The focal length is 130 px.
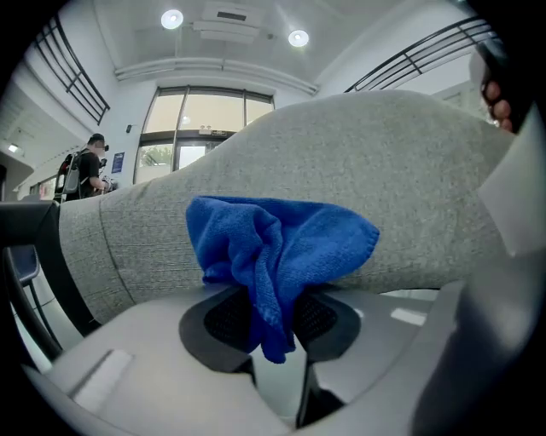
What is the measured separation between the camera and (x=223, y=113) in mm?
2776

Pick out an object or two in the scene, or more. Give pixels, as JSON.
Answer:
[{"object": "cloth", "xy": [282, 243]}, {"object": "grey backrest", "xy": [358, 171]}]

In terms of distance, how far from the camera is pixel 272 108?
3.35 metres

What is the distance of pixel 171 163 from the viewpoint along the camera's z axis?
230.7 centimetres

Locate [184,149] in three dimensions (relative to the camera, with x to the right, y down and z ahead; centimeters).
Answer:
(-196.8, -155.0, 244.8)

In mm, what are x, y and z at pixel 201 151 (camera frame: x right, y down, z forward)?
(-1590, -1525, 2600)

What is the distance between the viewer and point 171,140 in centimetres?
228.8

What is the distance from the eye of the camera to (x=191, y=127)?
8.142 ft

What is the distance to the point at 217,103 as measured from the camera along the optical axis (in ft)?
8.89

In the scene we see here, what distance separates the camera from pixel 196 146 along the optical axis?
255.3 centimetres

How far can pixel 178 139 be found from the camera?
2349mm
